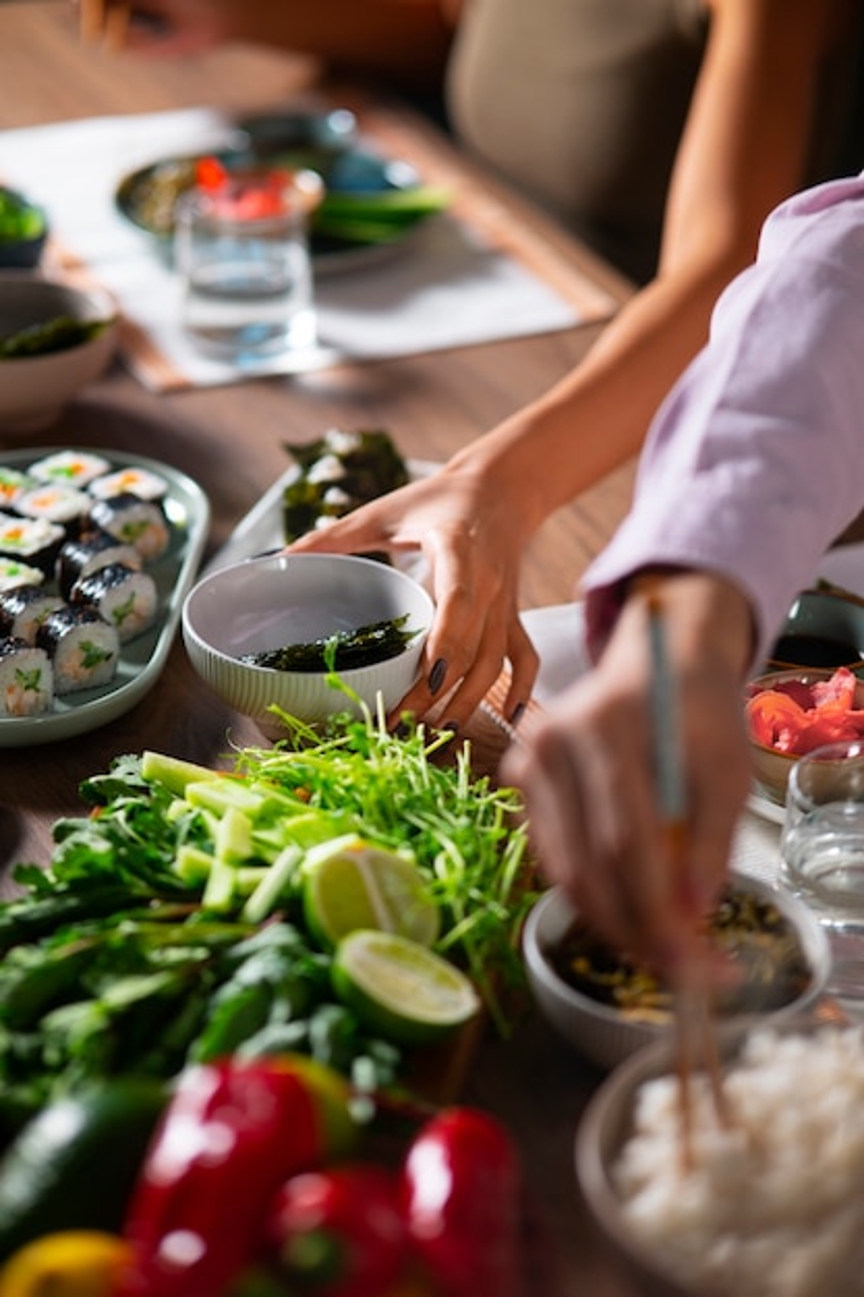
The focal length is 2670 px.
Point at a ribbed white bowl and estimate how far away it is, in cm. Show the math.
Location: (299, 620)
Edges: (185, 641), (429, 622)
Size in pixels = √((429 - 185)² + (641 - 622)²) = 245 px
Real size ≈ 12.0 cm
Distance from the camera = focal length × real size / size in pixels = 2670 × 12.0 / 245 = 130.8 cm
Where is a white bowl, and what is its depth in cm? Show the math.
Location: (616, 1024)
Edges: (533, 993), (829, 952)
Size in pixels = √((829 - 533)² + (993 - 952)²) = 299 px
Real size ≈ 11.6 cm
Distance from the camera = focal length × real size / size in pixels = 2670 × 11.6 / 299 = 103.6 cm
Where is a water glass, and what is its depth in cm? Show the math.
Location: (247, 264)
Edges: (241, 367), (253, 175)
Size in pixels = √((253 - 241)² + (367 - 175)²) = 192 px
Real size ≈ 12.3 cm
Distance from the camera = focal length × real size / size in pixels = 2670 × 12.3 / 192 = 171.0 cm
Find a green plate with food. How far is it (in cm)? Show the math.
Location: (344, 204)
Edges: (121, 183), (444, 204)
Size in pixels = √((444 - 121)² + (204 - 183)²) = 324 px
Real size ≈ 22.8 cm
Distance from the camera = focal length × real size / size in pixels = 2670 × 22.8 / 324 = 187.9 cm
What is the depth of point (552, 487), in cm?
141.7
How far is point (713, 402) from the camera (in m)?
1.07
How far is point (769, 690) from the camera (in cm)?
124.2
